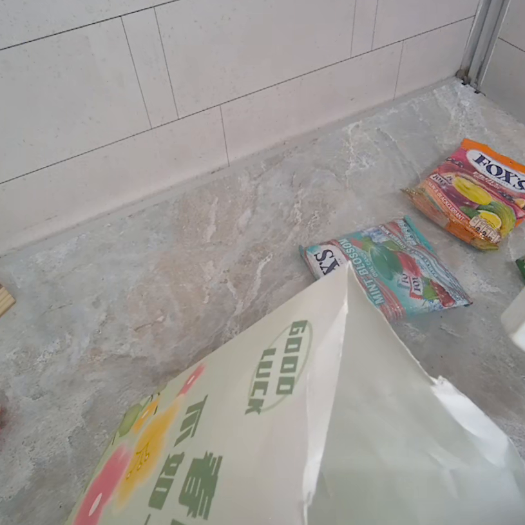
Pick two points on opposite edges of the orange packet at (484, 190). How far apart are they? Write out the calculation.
Real span ≈ 12.2 cm
Opposite edges: (451, 156), (517, 223)
Span in pixels = sqrt((517 - 451)^2 + (223 - 156)^2) = 94 px
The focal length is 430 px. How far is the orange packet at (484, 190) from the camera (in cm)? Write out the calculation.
Distance = focal length * real span / span in pixels = 430 * 12.2 / 94 = 55.8 cm
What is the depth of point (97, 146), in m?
0.53
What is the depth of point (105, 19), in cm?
45.0
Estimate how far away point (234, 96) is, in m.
0.58
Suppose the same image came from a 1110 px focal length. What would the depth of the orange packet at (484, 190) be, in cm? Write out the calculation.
Distance = focal length * real span / span in pixels = 1110 * 12.2 / 94 = 144.1 cm
